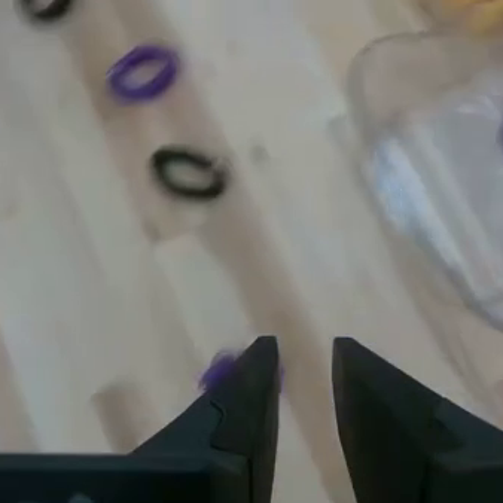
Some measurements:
1. If the camera wanted to lean toward the purple spring keychain at (x=149, y=54), which way would it lean, left or right?
left
2. If the gripper pulled the purple spring keychain at (x=149, y=54) sideways toward itself, which way would the purple spring keychain at (x=149, y=54) slide, right or left, from the camera's view?
right
3. If the photo were rotated 90 degrees clockwise, which would be further right: the purple spring keychain at (x=149, y=54) or the black keychain at (x=173, y=155)?
the purple spring keychain
